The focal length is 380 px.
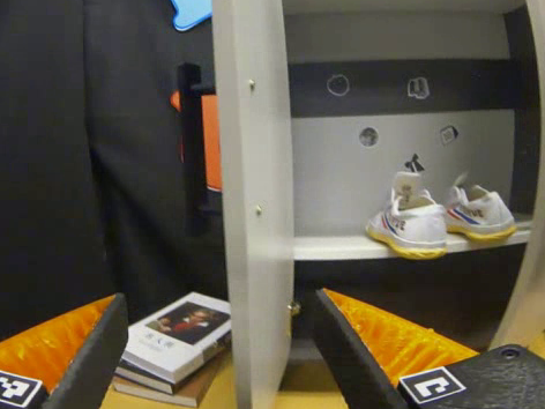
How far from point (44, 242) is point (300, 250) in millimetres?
615

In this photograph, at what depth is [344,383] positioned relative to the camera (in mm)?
116

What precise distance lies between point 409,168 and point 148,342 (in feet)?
1.931

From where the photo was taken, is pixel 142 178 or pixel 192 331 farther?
pixel 142 178

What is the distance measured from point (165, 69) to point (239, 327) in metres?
0.828

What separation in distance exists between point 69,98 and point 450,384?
0.945 meters

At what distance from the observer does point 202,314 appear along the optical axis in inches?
26.70

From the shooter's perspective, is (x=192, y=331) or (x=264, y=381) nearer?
(x=264, y=381)

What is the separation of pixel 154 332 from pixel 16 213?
0.422 meters

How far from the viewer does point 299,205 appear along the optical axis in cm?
73.2

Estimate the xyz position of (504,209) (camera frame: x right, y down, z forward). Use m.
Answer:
(0.292, 0.022, 0.402)

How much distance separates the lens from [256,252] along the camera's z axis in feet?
0.854

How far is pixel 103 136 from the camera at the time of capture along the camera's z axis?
87.4 cm

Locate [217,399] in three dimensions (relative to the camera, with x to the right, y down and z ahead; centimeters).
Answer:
(-7.7, 37.4, 53.3)

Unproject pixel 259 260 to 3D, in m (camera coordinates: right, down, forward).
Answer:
(-0.009, 0.048, 0.272)

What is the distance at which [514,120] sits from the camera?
630mm

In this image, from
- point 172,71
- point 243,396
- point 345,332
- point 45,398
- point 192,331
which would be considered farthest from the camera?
point 172,71

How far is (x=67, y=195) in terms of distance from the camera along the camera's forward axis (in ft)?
2.629

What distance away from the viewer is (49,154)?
0.735 meters

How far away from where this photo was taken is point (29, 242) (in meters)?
0.700

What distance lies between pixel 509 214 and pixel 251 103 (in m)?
0.375

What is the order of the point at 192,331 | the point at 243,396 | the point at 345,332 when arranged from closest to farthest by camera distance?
the point at 345,332 < the point at 243,396 < the point at 192,331

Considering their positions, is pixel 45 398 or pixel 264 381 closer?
pixel 45 398
